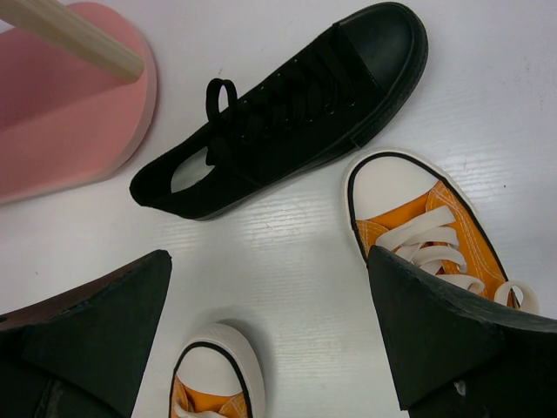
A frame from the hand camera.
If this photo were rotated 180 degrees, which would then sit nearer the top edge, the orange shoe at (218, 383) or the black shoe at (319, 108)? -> the orange shoe
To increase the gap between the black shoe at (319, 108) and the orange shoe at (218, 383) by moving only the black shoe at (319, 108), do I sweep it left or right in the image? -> right
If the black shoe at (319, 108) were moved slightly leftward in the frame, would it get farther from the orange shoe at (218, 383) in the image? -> no
